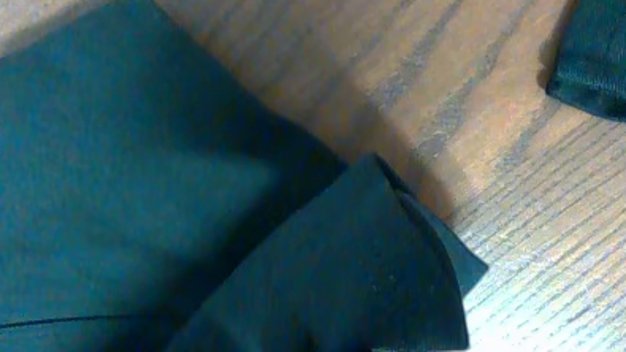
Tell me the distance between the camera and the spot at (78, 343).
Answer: The distance from the camera to the spot at (78, 343) is 182 millimeters.
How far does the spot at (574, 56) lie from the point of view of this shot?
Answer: In this image, the depth of the spot at (574, 56) is roughly 151 millimeters.
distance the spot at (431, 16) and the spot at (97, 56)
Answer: The actual distance between the spot at (431, 16) and the spot at (97, 56) is close to 107 millimeters.
